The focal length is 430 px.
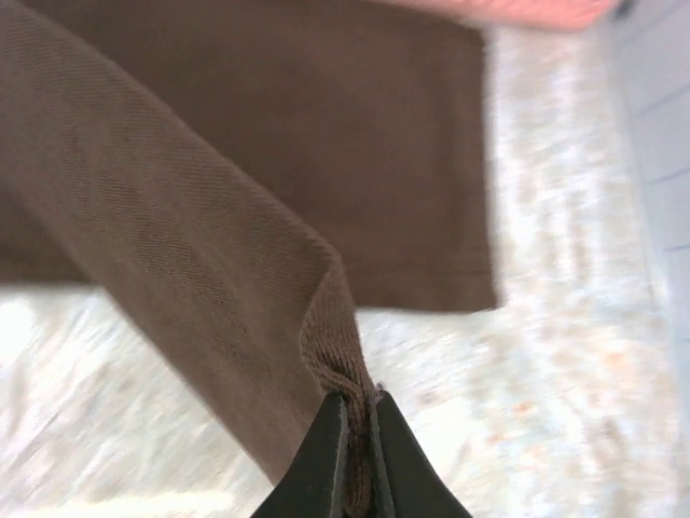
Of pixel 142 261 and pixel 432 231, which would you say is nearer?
pixel 142 261

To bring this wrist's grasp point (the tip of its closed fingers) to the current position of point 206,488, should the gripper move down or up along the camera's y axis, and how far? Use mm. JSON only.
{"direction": "down", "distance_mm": 87}

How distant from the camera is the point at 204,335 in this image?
8.11 inches

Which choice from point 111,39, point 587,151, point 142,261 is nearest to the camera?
point 142,261

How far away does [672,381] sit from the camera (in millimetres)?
301

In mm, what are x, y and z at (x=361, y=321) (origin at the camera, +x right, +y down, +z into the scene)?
(7, 37, 260)

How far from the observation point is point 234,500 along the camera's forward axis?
22.6 centimetres

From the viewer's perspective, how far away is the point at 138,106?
18.4 cm

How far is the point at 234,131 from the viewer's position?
26.8cm

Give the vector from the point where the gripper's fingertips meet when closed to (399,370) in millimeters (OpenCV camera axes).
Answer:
(29, 33, 165)

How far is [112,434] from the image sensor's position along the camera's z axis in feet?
0.722

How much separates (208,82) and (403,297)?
0.609ft

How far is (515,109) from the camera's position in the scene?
1.046 ft

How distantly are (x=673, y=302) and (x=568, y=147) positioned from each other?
141 mm

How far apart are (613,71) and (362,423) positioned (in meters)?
0.392

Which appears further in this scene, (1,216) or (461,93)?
(461,93)

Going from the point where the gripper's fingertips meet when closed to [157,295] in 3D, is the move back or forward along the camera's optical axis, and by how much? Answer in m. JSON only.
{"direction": "forward", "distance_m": 0.115}

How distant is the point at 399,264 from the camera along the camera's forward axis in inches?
10.74

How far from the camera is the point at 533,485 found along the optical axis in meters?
0.263

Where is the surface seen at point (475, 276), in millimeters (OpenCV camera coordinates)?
(84, 11, 283)

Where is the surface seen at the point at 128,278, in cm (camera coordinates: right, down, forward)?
(-11.3, 1.0, 21.5)

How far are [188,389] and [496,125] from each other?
272 mm

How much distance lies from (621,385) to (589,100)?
0.219 metres

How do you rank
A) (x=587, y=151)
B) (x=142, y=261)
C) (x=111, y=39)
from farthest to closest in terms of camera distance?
(x=587, y=151), (x=111, y=39), (x=142, y=261)

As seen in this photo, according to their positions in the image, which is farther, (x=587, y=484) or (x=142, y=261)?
(x=587, y=484)

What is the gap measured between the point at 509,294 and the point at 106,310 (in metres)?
0.248

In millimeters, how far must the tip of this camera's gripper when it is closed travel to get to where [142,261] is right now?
154
